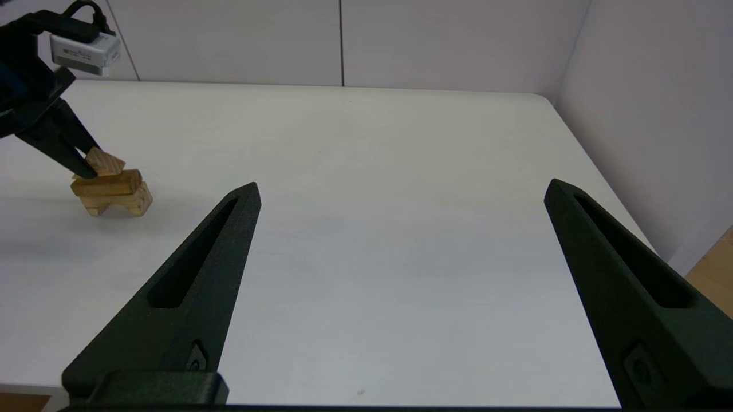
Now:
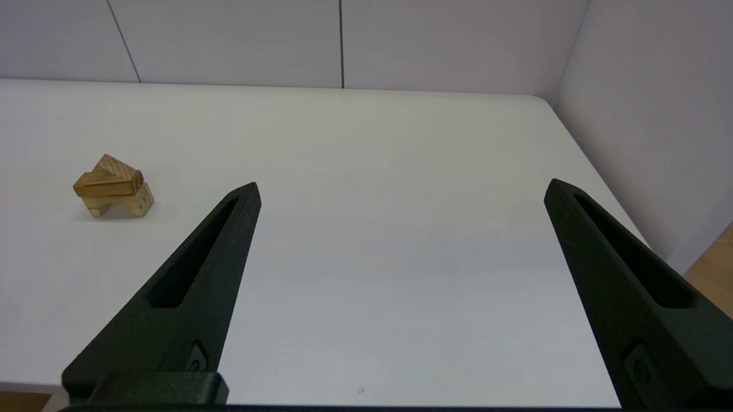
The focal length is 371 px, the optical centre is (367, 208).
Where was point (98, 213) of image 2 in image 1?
[96, 213]
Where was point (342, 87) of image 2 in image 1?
[342, 85]
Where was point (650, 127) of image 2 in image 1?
[652, 126]
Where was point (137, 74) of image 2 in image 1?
[135, 72]
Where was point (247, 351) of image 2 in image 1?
[245, 352]
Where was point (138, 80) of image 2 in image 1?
[137, 78]
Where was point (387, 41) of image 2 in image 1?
[387, 39]
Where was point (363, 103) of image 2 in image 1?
[363, 102]
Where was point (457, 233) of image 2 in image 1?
[457, 233]
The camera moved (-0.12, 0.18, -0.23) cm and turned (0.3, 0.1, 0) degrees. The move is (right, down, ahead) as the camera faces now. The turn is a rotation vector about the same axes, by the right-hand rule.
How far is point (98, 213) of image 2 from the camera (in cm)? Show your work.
Same point in image 1: (96, 213)
Lens distortion: small
Corrected for the turn = (96, 213) rotated by (-0.3, -0.1, 0) degrees = (95, 215)
Disparity in x = 95 − 98 = -3 px, too small to triangulate
Depth ≈ 39.5 cm
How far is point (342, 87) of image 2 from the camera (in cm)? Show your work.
Same point in image 1: (342, 85)
Lens distortion: small
Corrected for the turn = (342, 85) rotated by (-0.3, -0.1, 0) degrees = (341, 87)
Disparity in x = 341 − 342 = -1 px, too small to triangulate
Depth ≈ 64.4 cm
